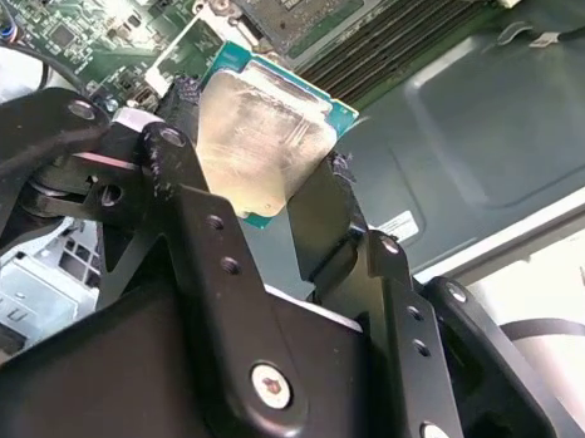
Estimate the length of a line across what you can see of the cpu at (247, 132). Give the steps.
Real span ≈ 4.1 cm
Edges: (199, 103), (312, 172)
Span in the image = √((312 - 199)² + (172 - 103)²) = 132 px
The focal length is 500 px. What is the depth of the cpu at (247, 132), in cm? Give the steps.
Depth = focal length × real span / span in the image = 500 × 4.1 / 132 = 15.5 cm
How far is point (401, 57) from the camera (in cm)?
30.3
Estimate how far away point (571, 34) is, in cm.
24.2
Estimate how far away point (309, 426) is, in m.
0.067
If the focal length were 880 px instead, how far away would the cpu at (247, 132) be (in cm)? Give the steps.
Depth = focal length × real span / span in the image = 880 × 4.1 / 132 = 27.3 cm
